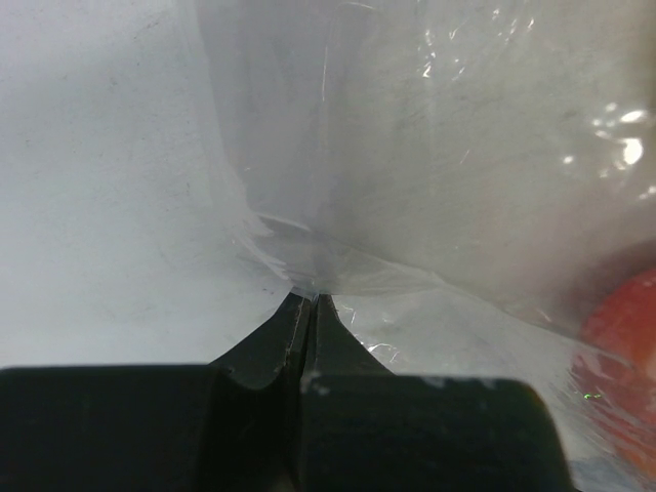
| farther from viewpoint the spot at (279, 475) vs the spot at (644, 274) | the spot at (644, 274) |
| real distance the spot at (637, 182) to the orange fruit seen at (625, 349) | 2.3 inches |
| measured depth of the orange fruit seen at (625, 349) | 5.5 inches |
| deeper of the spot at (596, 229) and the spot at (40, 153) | the spot at (596, 229) |
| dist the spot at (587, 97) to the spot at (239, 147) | 3.8 inches |
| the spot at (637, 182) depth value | 5.0 inches |
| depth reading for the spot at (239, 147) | 4.5 inches |
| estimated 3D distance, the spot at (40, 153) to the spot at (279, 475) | 4.2 inches |
